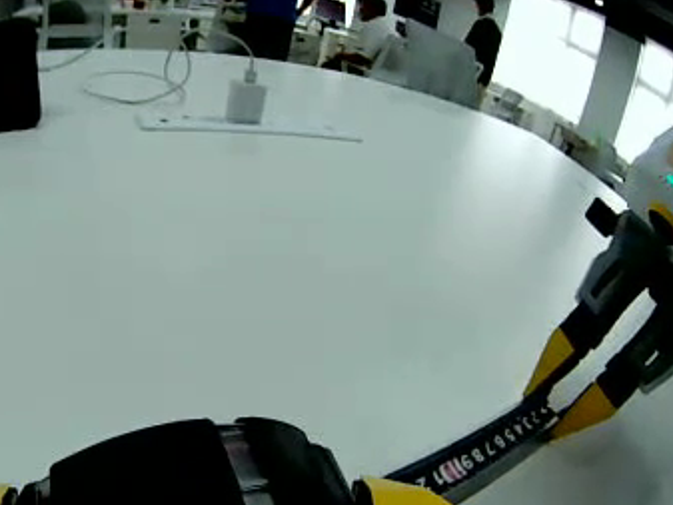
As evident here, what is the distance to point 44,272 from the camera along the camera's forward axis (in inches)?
7.79

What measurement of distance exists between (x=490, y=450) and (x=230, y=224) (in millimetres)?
224

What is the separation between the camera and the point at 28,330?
0.163m

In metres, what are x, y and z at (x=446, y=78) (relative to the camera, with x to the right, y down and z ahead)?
(0.488, -0.694, 1.605)

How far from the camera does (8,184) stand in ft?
0.841

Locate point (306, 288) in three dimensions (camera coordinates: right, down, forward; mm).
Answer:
(-19, 22, 264)

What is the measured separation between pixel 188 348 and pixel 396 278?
0.165 meters

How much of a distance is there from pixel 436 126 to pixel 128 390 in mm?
846

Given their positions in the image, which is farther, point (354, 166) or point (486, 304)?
point (354, 166)

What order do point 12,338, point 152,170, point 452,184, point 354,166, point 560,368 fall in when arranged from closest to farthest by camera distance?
point 12,338, point 560,368, point 152,170, point 354,166, point 452,184

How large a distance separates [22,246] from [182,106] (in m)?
0.348

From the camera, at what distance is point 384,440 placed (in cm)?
18.9

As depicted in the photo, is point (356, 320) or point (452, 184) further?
point (452, 184)

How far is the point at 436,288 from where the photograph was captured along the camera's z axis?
31.6 centimetres

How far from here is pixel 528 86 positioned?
5110mm

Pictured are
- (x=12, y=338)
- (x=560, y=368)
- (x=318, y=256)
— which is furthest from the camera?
(x=318, y=256)

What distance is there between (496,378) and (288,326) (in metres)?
0.141

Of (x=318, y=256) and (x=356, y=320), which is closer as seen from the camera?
(x=356, y=320)

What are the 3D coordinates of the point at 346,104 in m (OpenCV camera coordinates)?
(0.030, -0.274, 0.768)

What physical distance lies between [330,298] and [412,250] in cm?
11.5

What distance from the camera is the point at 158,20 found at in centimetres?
260.3

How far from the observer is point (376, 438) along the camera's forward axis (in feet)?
0.618

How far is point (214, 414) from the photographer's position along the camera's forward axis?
169 millimetres
